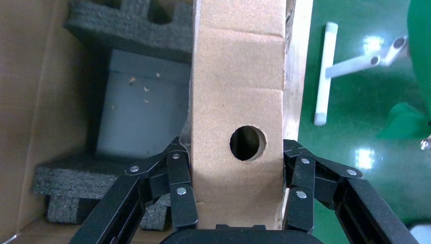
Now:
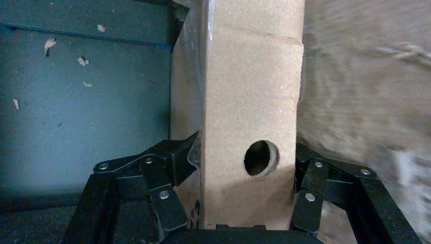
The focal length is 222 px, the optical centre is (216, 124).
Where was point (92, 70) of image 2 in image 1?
[149, 95]
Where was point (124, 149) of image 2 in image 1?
[159, 140]
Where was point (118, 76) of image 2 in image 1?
[162, 99]
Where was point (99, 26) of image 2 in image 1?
[157, 73]
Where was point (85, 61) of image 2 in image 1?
[147, 89]
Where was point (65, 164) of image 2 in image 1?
[127, 143]
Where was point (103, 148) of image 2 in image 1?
[148, 137]
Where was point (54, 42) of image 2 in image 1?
[134, 79]
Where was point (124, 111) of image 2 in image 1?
[162, 118]
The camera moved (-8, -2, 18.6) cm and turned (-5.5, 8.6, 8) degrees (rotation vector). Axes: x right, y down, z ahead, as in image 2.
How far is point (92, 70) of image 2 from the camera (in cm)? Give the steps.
In image 1: (149, 95)
Lens distortion: small
Without the rotation = (149, 95) rotated by (5.5, -8.6, -8) degrees = (104, 83)
Disparity in y = 83 - 70 = 13 px
Pixels from centre = 83 - 124 = -41 px
Depth = (focal length * move down - pixels from centre * move ahead) / disparity = (222 * (-2) - (-41) * 18.6) / 13 = (-444 - (-762.6)) / 13 = 318.6 / 13 = 24.5 cm
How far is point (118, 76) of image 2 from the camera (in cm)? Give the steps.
In image 1: (162, 99)
Lens distortion: small
Without the rotation = (162, 99) rotated by (5.5, -8.6, -8) degrees = (119, 86)
Disparity in y = 86 - 76 = 10 px
Pixels from centre = 86 - 124 = -38 px
Depth = (focal length * move down - pixels from centre * move ahead) / disparity = (222 * (-2) - (-38) * 18.6) / 10 = (-444 - (-706.8)) / 10 = 262.8 / 10 = 26.3 cm
